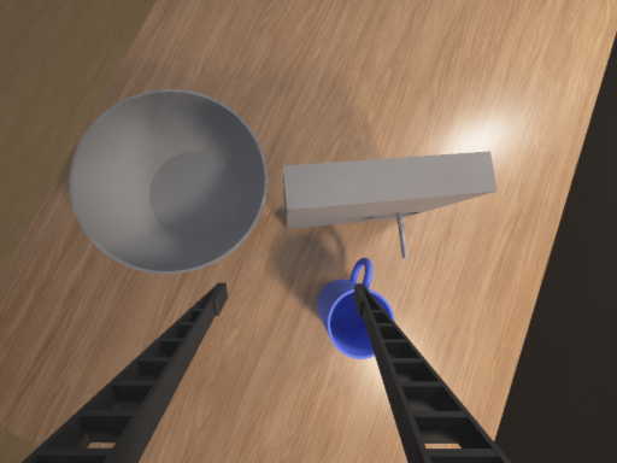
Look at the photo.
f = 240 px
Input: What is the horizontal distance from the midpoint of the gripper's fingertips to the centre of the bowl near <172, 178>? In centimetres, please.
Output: 17
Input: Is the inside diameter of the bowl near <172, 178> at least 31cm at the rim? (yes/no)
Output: no
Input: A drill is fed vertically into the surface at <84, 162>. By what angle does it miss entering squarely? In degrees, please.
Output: 84
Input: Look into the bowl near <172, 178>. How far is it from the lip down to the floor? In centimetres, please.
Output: 8
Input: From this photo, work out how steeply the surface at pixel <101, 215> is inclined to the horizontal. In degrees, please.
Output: 72
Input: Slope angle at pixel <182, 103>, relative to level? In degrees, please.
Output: 79
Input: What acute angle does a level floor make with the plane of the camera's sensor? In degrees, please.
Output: 7
